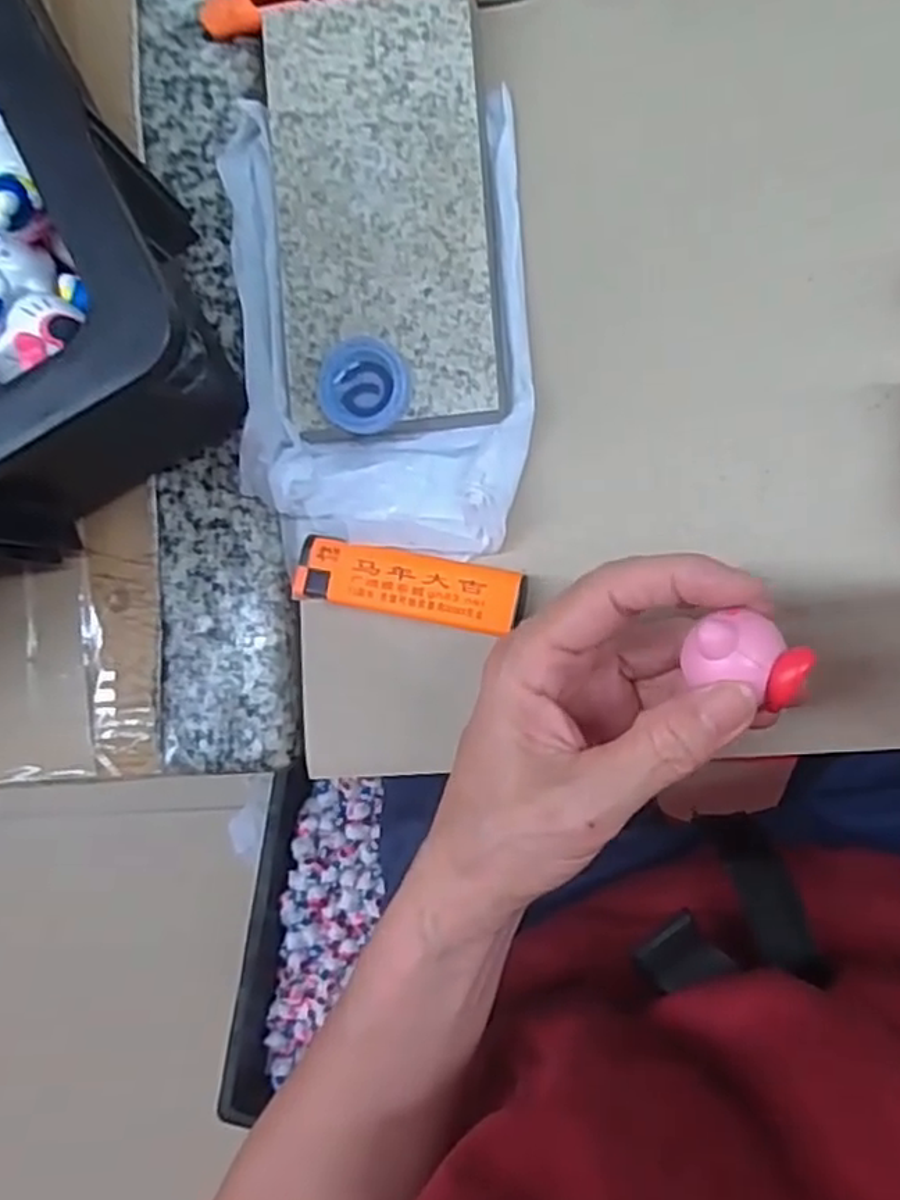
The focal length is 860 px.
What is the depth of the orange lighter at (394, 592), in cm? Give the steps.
Edge pixels: (297, 564), (524, 607)
Real size: about 8.1 cm
Size in pixels = sqrt((524 - 297)^2 + (607 - 564)^2) = 231 px
Distance from the camera = focal length * real size / size in pixels = 860 * 8.1 / 231 = 30.2 cm
